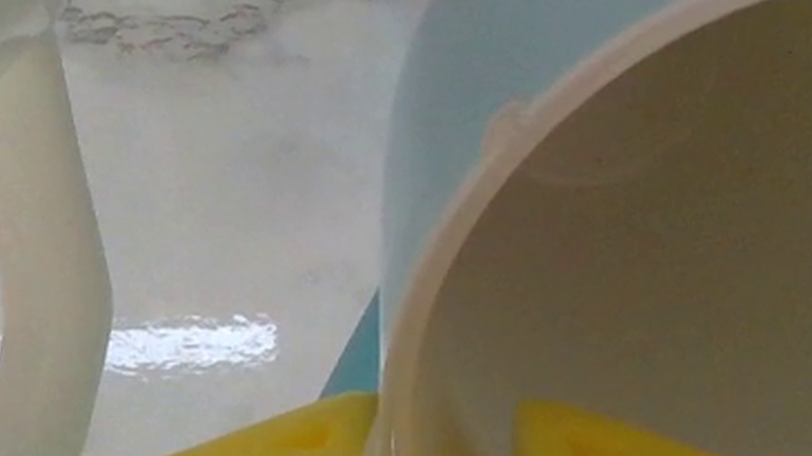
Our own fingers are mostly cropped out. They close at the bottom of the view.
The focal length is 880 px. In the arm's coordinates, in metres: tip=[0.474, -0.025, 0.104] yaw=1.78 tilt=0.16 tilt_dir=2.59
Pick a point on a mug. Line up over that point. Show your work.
Mug: at (773, 181)
Going straight down, the gripper lands at: (450, 438)
Offset right in the picture ~ 0.059 m
Offset up in the picture ~ 0.006 m
Picture right, in the arm's axes = (cos(yaw), sin(yaw)) = (cos(1.78), sin(1.78)) = (-0.208, 0.978)
Picture up, in the arm's axes = (-sin(yaw), cos(yaw)) = (-0.978, -0.208)
Move = offset right * picture right + offset up * picture up = 0.059 * (-0.208, 0.978) + 0.006 * (-0.978, -0.208) = (-0.018, 0.056) m
Target = tip + move = (0.474, -0.025) + (-0.018, 0.056) = (0.456, 0.031) m
Length of the move = sqrt((-0.018)**2 + 0.056**2) = 0.059 m
Lined up before moving (within 0.02 m)? 0.059 >= 0.02, so no
